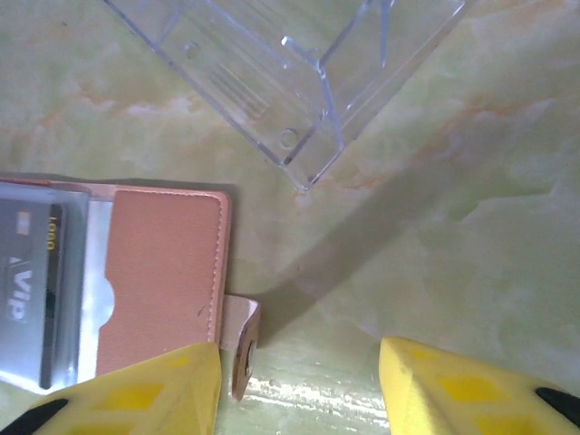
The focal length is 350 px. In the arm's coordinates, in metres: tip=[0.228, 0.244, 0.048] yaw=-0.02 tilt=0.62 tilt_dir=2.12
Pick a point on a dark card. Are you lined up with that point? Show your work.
Dark card: at (28, 271)
Spot straight below the gripper: (335, 325)
Gap right in the image ≈ -0.146 m
Gap up in the image ≈ 0.019 m
Image right, in the arm's axes = (cos(yaw), sin(yaw)) = (cos(-0.02), sin(-0.02)) = (1.000, -0.020)
Image up, in the arm's axes = (-sin(yaw), cos(yaw)) = (0.020, 1.000)
Move = gap right × image right + gap up × image up = -0.146 × (1.000, -0.020) + 0.019 × (0.020, 1.000) = (-0.146, 0.022) m
Goal = tip + move = (0.228, 0.244) + (-0.146, 0.022) = (0.082, 0.266) m
Distance to move = √((-0.146)² + 0.022²) = 0.148 m
Lined up (within 0.02 m)? 0.148 ≥ 0.02, so no
